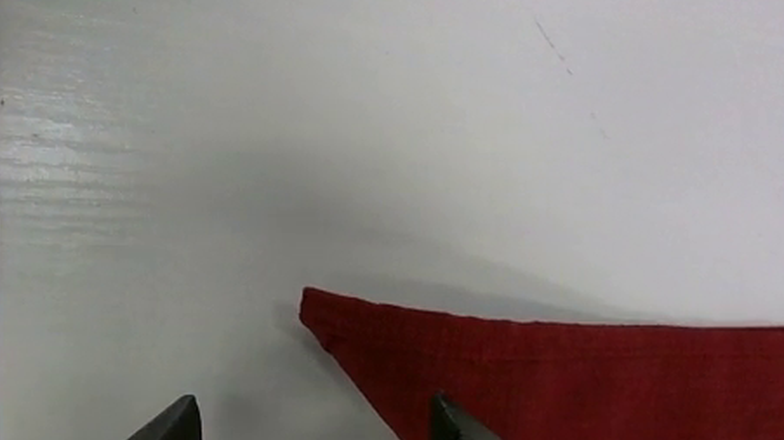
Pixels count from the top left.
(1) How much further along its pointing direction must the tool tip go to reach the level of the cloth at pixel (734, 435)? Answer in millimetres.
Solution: 45 millimetres
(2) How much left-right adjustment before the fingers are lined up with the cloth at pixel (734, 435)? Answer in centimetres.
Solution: Right by 15.3 centimetres
